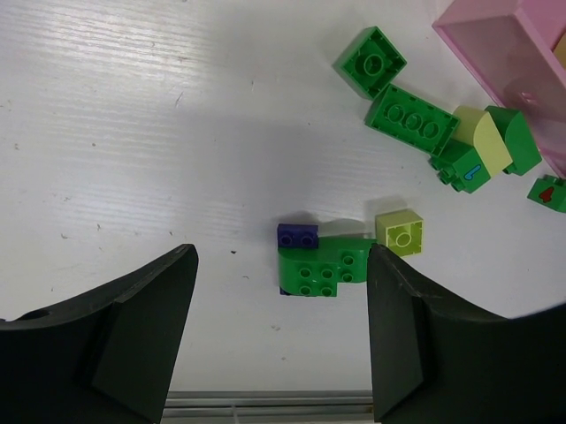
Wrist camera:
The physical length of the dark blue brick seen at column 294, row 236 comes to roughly 1.2 inches.
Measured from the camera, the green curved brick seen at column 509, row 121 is 9.4 inches away.
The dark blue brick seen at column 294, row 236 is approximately 0.7 inches in width.
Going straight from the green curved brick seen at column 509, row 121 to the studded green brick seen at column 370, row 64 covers 4.3 inches.
